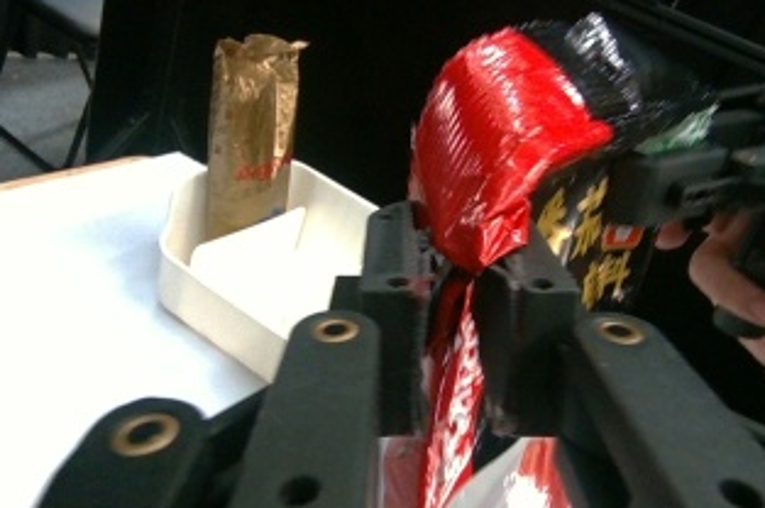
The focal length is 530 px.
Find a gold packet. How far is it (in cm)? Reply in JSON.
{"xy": [252, 64], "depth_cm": 35.3}
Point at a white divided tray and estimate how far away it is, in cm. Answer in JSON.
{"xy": [245, 282], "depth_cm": 40.6}
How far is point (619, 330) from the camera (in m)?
0.07
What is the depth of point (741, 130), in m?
0.21
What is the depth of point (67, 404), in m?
0.28
